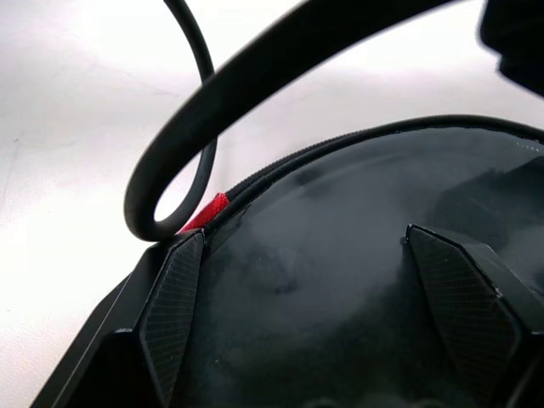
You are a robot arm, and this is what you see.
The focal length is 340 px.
Estimate the camera's range to the surface at column 388, row 182. [cm]
11.2 cm

Depth estimate for the surface at column 299, row 258, please. [cm]
10.1 cm

Checking: how far is the surface at column 303, row 233 from the surface at column 83, row 175? [cm]
9.5 cm

